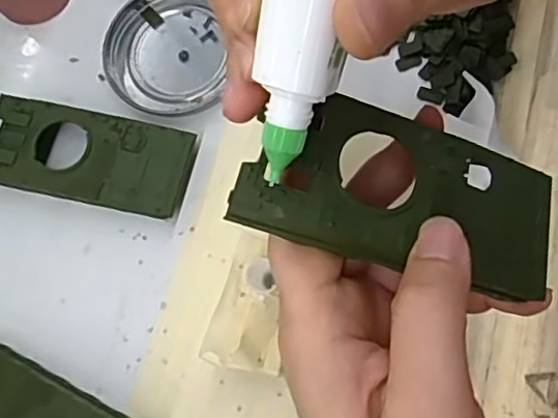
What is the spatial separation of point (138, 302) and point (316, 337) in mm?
170

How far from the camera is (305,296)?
18.9 cm

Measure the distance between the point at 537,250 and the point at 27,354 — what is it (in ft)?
0.826

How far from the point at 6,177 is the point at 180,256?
0.098 m

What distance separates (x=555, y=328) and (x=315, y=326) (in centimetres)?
16.2

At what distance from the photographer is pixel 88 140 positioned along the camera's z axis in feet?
1.104

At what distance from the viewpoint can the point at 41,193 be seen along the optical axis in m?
0.350

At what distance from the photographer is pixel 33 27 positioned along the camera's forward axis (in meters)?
0.381

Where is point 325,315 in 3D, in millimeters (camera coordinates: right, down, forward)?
(14, 30, 185)

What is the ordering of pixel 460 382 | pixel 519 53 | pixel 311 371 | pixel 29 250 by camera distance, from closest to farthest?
pixel 460 382 < pixel 311 371 < pixel 519 53 < pixel 29 250

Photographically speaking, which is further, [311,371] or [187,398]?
[187,398]

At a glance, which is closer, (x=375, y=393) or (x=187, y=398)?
(x=375, y=393)

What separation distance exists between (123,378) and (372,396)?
0.179 meters

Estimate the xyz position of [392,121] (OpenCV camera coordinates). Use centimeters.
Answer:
(3.7, -2.8, 19.9)

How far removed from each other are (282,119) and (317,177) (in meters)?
0.025

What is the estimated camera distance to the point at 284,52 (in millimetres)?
156

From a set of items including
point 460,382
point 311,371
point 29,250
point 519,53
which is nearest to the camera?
point 460,382

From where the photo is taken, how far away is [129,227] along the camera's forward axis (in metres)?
0.342

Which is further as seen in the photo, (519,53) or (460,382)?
(519,53)

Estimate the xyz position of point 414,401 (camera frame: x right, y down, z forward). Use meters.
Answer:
(0.035, 0.049, 0.164)

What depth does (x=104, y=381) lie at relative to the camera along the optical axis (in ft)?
1.078

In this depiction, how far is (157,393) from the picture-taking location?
32.2 centimetres

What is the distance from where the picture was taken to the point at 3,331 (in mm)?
341
